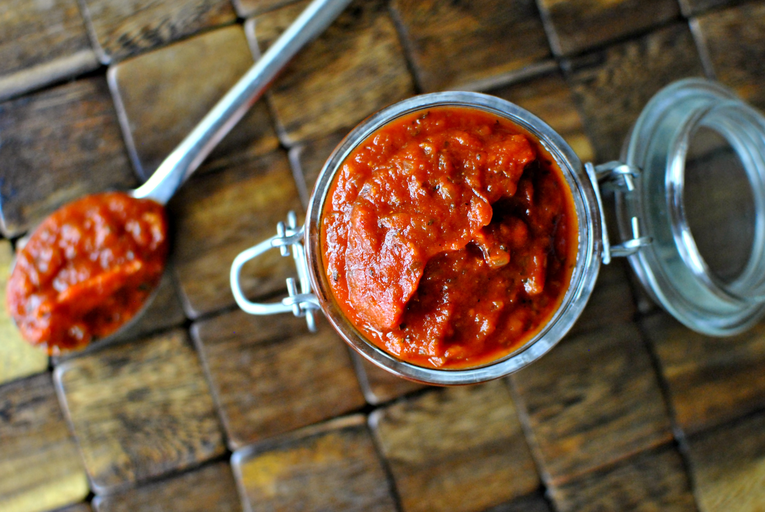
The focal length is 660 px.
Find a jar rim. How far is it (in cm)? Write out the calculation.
Position in the image: (578, 272)
Endpoints: (305, 249), (599, 231)
Span in the image = sqrt((599 - 305)^2 + (249 - 231)^2) = 295 px
Actual span: about 7.2 cm
Depth = focal length * actual span / span in the image = 660 * 7.2 / 295 = 16.1 cm
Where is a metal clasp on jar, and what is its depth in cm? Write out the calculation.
Position in the image: (294, 297)
Endpoints: (277, 225), (283, 312)
Span in the image = sqrt((283 - 277)^2 + (312 - 225)^2) = 87 px
Actual span: about 2.4 cm
Depth = focal length * actual span / span in the image = 660 * 2.4 / 87 = 18.2 cm
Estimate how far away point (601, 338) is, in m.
0.211
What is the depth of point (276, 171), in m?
0.211
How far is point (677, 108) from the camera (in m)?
0.202
